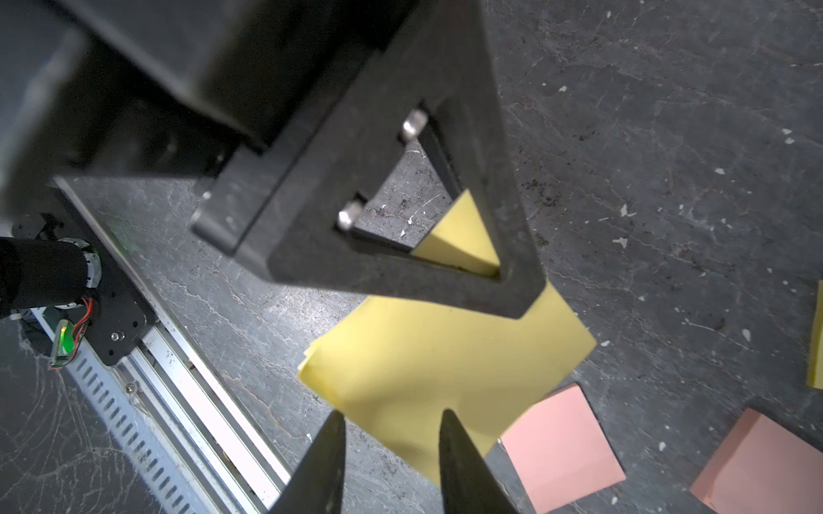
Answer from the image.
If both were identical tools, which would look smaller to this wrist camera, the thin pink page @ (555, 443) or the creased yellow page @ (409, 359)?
the thin pink page

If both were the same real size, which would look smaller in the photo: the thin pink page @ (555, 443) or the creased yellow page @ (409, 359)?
the thin pink page

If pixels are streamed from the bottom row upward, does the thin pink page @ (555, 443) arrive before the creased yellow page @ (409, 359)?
yes

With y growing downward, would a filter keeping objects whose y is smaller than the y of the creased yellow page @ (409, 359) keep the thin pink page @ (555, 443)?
no

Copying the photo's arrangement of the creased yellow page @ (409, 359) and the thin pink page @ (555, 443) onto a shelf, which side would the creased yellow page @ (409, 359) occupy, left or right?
left

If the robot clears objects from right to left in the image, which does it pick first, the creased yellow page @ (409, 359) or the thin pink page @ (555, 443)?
the thin pink page

